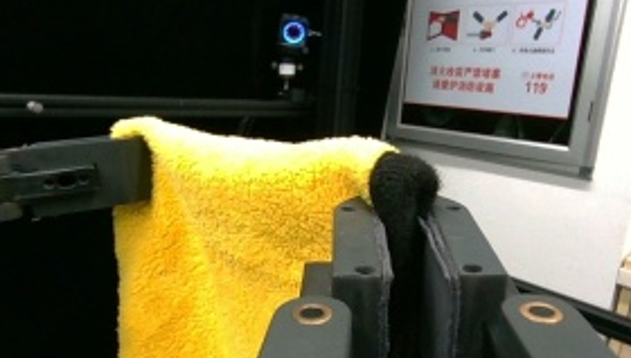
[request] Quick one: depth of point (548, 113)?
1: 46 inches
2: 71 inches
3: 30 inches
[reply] 1
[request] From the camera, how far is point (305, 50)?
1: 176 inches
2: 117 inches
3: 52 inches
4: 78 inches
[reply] 3
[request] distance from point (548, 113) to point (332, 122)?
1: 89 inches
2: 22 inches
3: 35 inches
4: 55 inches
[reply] 2
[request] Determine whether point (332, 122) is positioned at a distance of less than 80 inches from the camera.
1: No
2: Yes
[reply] 2
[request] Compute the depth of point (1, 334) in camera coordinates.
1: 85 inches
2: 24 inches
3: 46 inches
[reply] 3
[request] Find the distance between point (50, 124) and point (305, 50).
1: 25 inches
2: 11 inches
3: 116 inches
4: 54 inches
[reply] 1
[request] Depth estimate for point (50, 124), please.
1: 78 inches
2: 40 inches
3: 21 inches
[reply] 2
